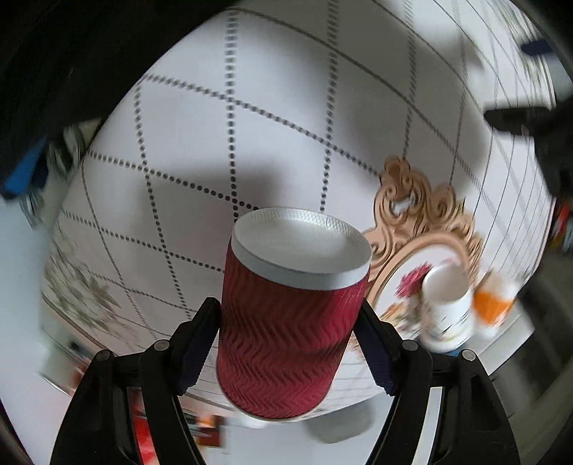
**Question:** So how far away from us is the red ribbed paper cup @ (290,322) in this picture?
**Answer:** Depth: 7.7 centimeters.

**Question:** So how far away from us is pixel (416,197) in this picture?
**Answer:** Depth: 14.2 centimeters.

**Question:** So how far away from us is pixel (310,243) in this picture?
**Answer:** Depth: 9.2 centimeters.

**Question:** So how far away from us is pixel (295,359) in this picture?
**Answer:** Depth: 8.1 centimeters.

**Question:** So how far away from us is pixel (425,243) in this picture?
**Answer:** Depth: 16.2 centimeters.

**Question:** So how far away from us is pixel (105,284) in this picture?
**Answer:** Depth: 17.5 centimeters.

